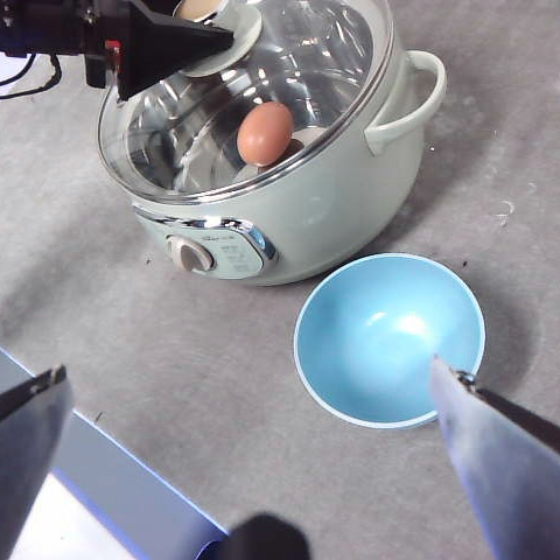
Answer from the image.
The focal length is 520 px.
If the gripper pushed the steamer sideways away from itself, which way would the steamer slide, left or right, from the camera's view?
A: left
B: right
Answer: B
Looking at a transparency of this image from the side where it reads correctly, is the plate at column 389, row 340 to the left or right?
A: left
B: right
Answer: B
